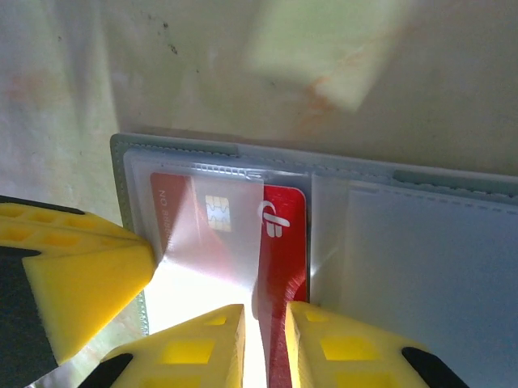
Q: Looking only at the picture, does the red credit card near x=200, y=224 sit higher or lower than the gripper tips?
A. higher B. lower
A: A.
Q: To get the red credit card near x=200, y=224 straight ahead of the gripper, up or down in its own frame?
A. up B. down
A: A.
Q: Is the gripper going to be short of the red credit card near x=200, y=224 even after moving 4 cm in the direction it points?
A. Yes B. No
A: B.
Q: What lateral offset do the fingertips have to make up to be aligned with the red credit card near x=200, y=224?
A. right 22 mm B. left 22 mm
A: B.
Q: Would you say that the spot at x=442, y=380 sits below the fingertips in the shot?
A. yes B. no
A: A.
